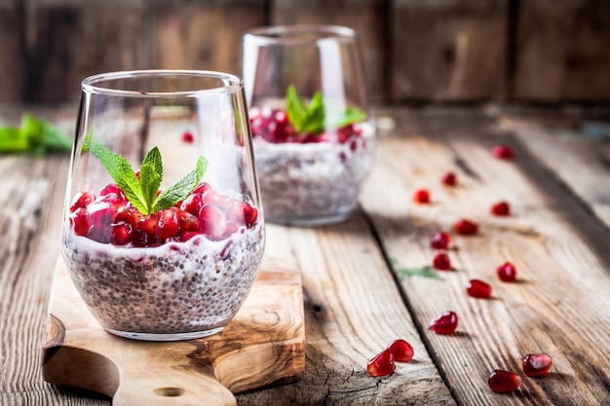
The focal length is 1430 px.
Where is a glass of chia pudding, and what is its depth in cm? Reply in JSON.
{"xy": [163, 203], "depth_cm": 56.3}
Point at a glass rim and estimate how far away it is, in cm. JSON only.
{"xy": [161, 73], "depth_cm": 60.1}
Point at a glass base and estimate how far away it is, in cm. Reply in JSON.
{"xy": [165, 336], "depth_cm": 57.6}
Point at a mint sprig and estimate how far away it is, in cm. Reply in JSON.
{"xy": [146, 178], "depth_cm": 55.9}
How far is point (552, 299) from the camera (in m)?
0.655
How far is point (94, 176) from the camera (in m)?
0.581
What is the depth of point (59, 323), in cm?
58.4
